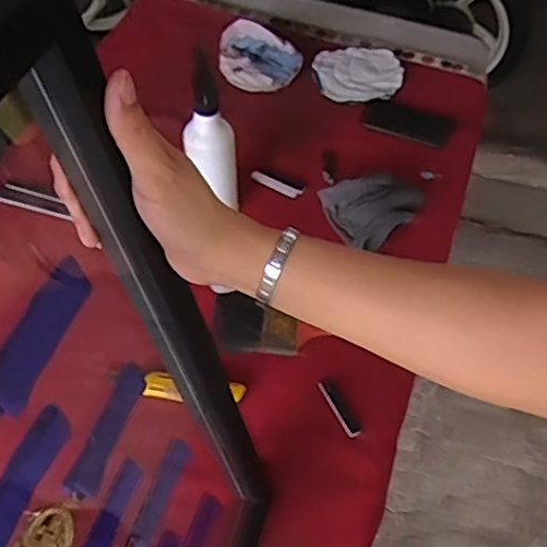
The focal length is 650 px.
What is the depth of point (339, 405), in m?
0.798
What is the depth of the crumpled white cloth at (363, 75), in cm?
120.9
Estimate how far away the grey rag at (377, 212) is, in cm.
99.4
